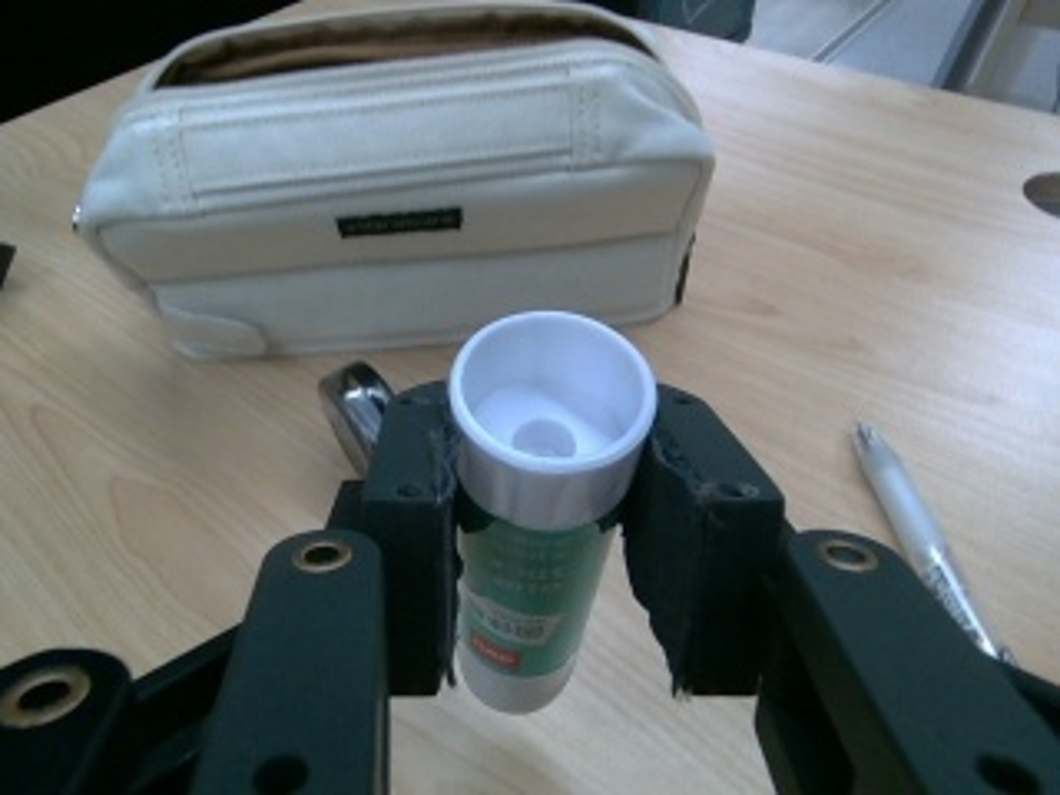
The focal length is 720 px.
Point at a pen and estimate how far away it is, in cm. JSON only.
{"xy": [919, 518], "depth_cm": 21.9}
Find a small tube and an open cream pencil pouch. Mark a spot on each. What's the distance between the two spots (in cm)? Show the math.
Small tube: pixel (544, 498), depth ~ 8.6 cm
Open cream pencil pouch: pixel (415, 200), depth ~ 22.0 cm
Difference across the image ~ 7.7 cm
Depth difference = 22.0 - 8.6 = 13.4 cm
Straight-line distance = sqrt(difference across the image**2 + depth difference**2) = sqrt(7.7**2 + 13.4**2) = 15.5 cm
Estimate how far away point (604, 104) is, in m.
0.212
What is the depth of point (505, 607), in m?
0.109
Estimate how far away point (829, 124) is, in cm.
40.4
